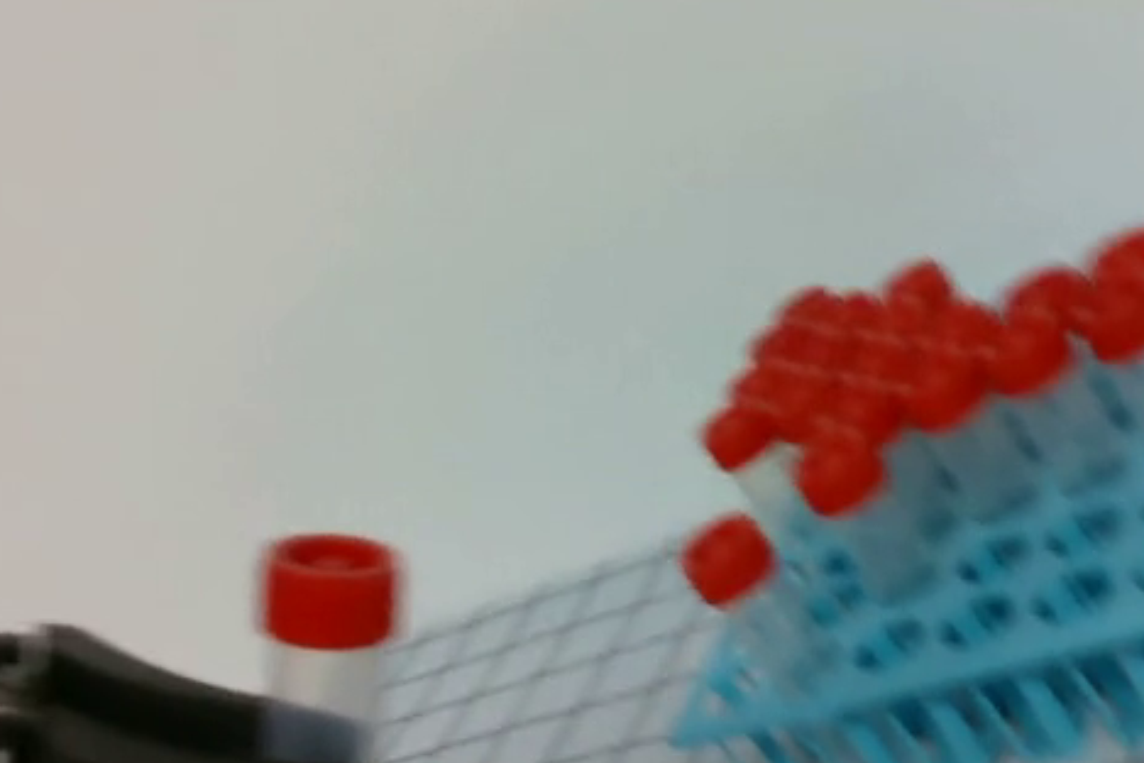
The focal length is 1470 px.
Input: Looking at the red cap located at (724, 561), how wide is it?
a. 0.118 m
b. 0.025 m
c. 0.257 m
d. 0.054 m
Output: b
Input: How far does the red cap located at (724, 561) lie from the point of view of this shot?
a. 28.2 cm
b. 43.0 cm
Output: b
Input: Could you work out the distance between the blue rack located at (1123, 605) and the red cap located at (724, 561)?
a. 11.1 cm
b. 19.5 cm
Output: a
